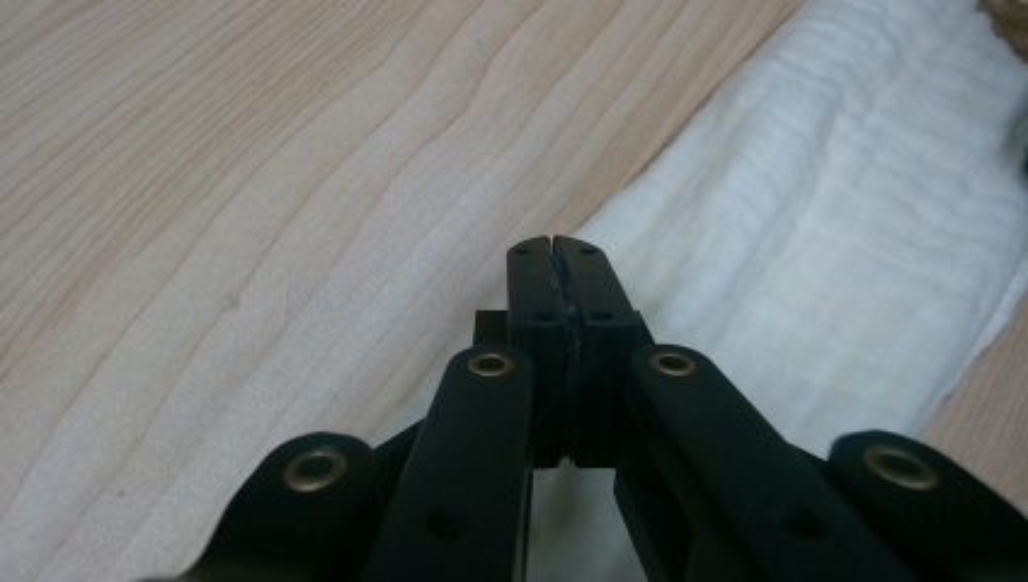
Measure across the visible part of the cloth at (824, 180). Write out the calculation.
Actual size: about 8.6 cm
Edge pixels: (725, 83), (988, 341)
Apparent size = sqrt((988 - 725)^2 + (341 - 83)^2) = 368 px
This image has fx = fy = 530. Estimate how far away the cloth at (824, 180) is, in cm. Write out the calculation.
Distance = focal length * actual size / apparent size = 530 * 8.6 / 368 = 12.4 cm
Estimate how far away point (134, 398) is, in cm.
10.7
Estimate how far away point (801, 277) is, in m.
0.120
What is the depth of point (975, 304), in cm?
11.9
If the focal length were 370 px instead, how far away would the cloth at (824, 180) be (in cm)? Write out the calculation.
Distance = focal length * actual size / apparent size = 370 * 8.6 / 368 = 8.6 cm
